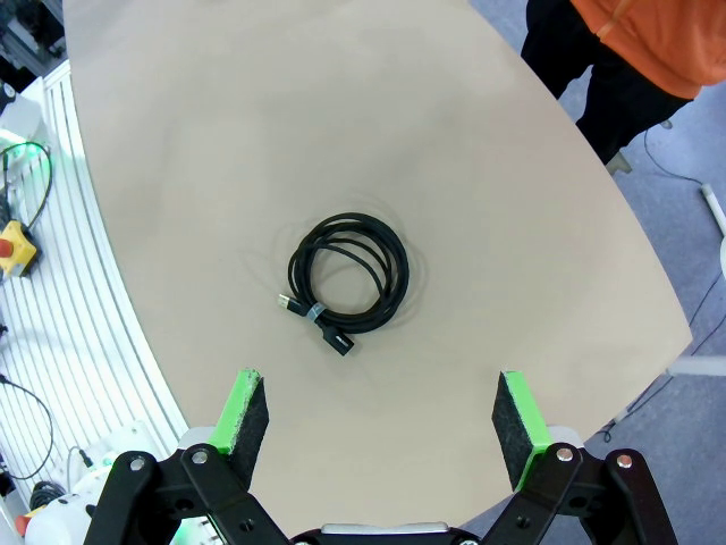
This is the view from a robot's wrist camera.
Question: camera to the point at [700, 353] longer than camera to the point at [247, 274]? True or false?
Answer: True

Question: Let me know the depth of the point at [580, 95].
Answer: 142.5 centimeters

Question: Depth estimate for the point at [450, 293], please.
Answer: 44.5 centimeters

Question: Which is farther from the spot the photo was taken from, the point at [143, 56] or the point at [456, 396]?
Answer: The point at [143, 56]

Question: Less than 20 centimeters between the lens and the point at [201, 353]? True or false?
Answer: False

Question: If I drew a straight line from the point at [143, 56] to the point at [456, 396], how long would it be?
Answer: 65.2 centimeters

